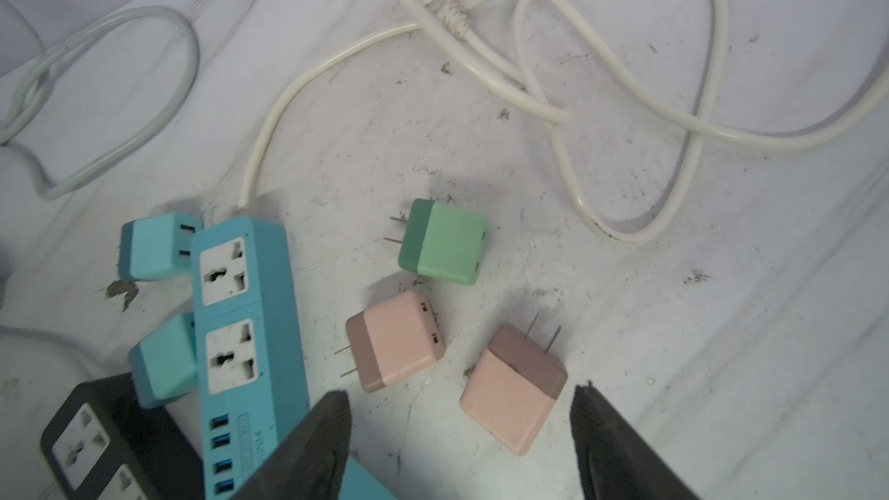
(1) How much more must the gripper move forward for its fingers to be level with the plug seen at x=157, y=238?
Solution: About 14.6 centimeters.
(2) Is the plug seen at x=157, y=238 left or right of the robot hand?
Solution: Left.
